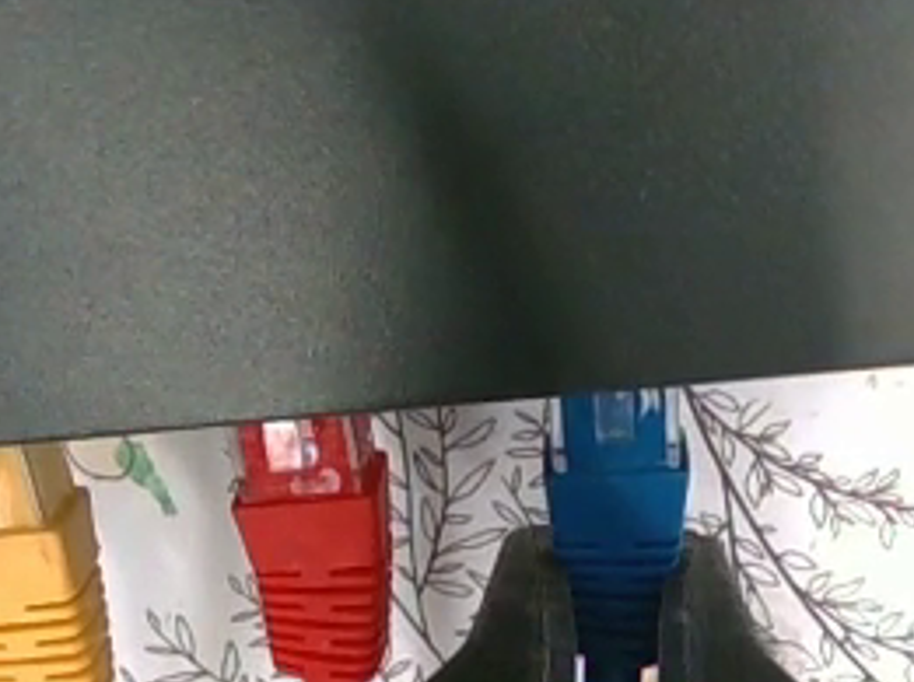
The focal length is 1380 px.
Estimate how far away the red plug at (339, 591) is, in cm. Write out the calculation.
Real size ≈ 1.2 cm
Endpoints: (260, 597), (385, 588)
Size in pixels = √((385 − 260)² + (597 − 588)²) = 125 px
Distance from the camera = focal length × real size ÷ size in pixels = 1380 × 1.2 ÷ 125 = 13.2 cm
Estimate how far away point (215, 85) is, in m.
0.099
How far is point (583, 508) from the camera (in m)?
0.125
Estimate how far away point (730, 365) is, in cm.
11.0
